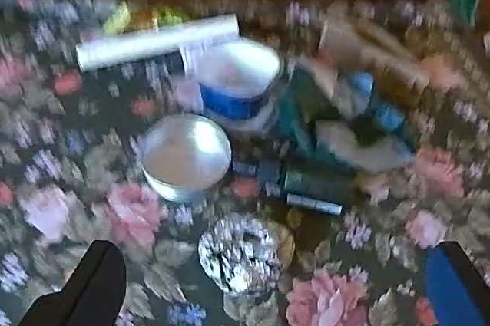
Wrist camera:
**In the camera view, does sliding the white-and-blue cup toward the silver roll mean moving it left or right?**
left

**Reading the picture upward from its lower edge, which comes last, the white-and-blue cup or the crumpled foil ball?**
the white-and-blue cup

**A hand reaching in from which edge of the photo is more likely to knock the silver roll, right or left?**
left

**Turn the image a quarter turn counterclockwise. Which of the crumpled foil ball or the silver roll would then be further right?**
the crumpled foil ball

